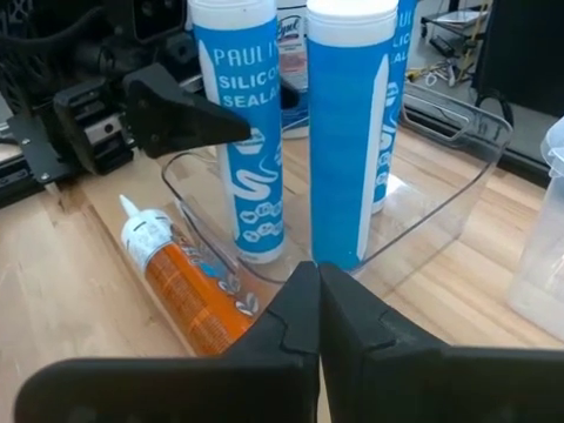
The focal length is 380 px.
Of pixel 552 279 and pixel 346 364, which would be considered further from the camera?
pixel 552 279

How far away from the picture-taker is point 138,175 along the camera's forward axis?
1.547 ft

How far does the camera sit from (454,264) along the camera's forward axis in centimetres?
33.9

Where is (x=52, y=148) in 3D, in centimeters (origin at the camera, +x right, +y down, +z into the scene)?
(-29.3, -8.0, 48.2)

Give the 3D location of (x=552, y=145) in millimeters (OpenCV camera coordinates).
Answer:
(152, -37, 212)

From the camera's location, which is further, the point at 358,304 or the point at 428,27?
the point at 428,27

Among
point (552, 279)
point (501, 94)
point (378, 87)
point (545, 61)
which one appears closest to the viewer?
point (378, 87)

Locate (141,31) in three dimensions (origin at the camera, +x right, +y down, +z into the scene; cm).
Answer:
(-9.5, -12.2, 25.6)

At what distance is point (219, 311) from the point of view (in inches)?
10.46

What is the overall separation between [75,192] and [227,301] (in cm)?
28.9

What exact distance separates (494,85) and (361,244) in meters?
2.266

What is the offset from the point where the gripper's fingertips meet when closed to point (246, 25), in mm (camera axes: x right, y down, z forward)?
(-29, -116, 89)

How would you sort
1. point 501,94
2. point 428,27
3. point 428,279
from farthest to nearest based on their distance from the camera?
1. point 428,27
2. point 501,94
3. point 428,279

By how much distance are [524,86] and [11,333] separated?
2.432m

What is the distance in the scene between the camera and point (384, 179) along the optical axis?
36.8 cm

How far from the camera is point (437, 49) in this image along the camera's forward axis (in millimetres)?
2771

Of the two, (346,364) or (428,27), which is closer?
(346,364)

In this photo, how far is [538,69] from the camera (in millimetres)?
1962

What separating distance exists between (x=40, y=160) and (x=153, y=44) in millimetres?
297

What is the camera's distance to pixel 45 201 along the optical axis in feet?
1.465

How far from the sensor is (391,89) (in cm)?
30.0

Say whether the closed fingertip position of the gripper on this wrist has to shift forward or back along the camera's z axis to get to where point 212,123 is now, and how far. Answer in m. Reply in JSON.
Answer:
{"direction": "forward", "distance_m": 0.123}

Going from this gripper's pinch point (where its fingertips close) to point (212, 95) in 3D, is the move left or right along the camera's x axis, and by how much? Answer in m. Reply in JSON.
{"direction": "left", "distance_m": 0.053}

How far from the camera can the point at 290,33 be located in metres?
0.415

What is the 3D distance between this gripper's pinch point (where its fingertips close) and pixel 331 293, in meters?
0.025

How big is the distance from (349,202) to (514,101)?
230.5 centimetres

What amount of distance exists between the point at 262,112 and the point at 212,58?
43 millimetres
